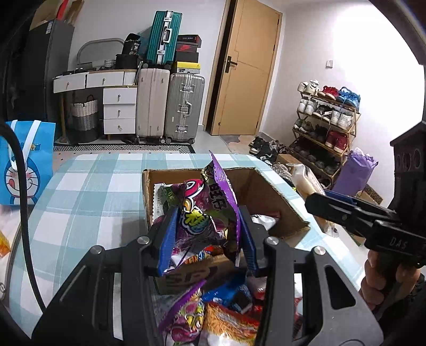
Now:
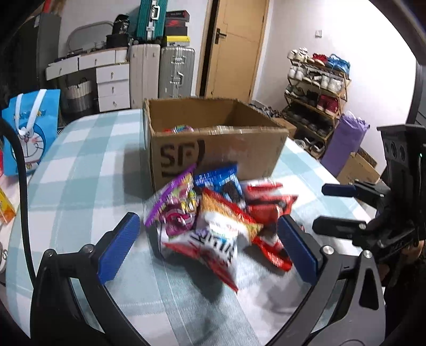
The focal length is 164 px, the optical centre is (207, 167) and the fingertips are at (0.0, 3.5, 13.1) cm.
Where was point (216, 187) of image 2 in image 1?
[224, 301]
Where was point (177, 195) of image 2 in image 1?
[184, 312]
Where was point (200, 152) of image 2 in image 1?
[211, 272]
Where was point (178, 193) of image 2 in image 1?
[185, 309]
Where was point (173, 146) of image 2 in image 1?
[180, 274]
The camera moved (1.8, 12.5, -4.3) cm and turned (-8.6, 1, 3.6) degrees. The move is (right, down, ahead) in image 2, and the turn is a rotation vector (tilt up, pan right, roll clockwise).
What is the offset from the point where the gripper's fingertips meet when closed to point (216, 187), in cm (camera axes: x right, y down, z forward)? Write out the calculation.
Match in image 1: (224, 301)
Lens distortion: too large to triangulate
Depth ~ 25.2 cm
Right of the camera ~ 1.3 cm
Down from the camera ~ 3.2 cm
Offset = (right, down, depth) - fingertips = (1.3, 3.2, 25.2) - (0.0, 3.5, 13.1) = (1.3, -0.3, 12.1) cm
Between the fingers? no
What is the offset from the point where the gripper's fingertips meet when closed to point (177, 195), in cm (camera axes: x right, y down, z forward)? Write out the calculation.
Match in image 1: (184, 312)
Lens distortion: too large to triangulate
Depth ~ 22.0 cm
Right of the camera ~ -4.1 cm
Down from the camera ~ 3.9 cm
Offset = (right, down, depth) - fingertips = (-4.1, 3.9, 22.0) - (0.0, 3.5, 13.1) = (-4.1, 0.4, 8.9) cm
Between the fingers? no
